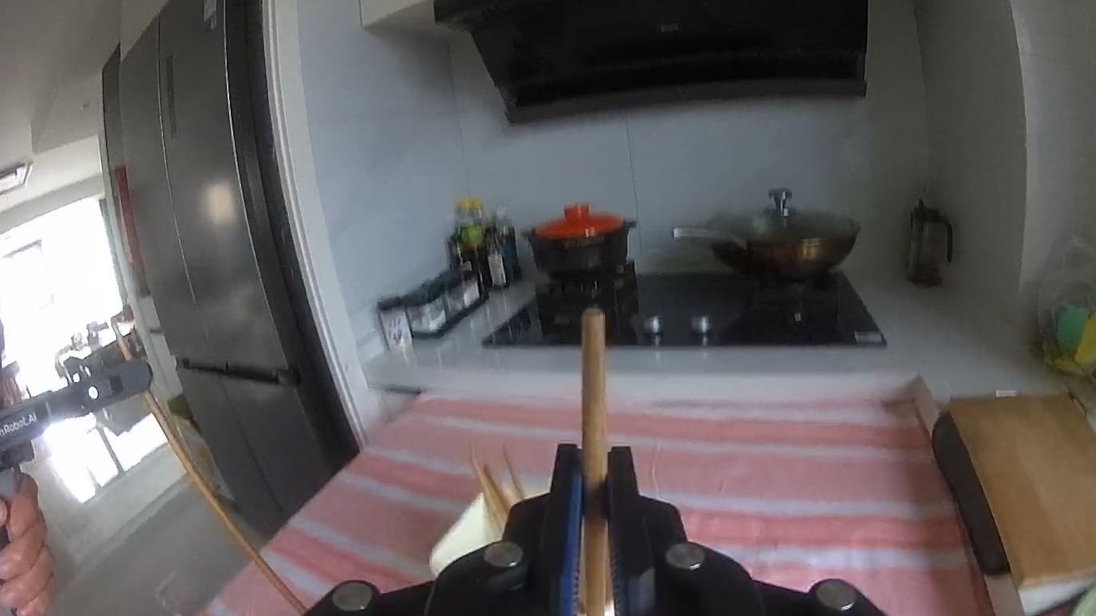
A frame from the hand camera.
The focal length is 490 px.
Prompt: If I poke the wok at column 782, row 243 on its left side, will it slide toward the centre of the photo?
Response: no

Prompt: Would shoving the wok leftward bring it closer to the middle of the picture?
Response: yes

